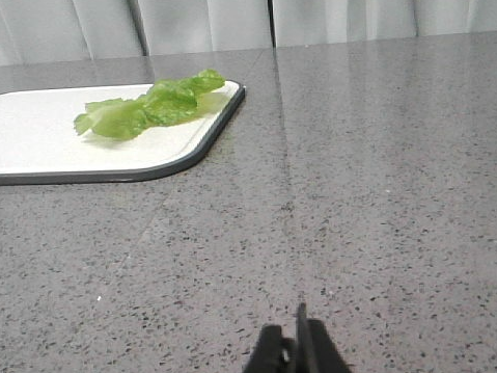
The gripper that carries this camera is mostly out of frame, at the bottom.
Measured sideways from the fingers, the position of the cutting board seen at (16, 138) is 25 centimeters to the left.
The fingertips would come level with the cutting board after a forward move of 36 centimeters.
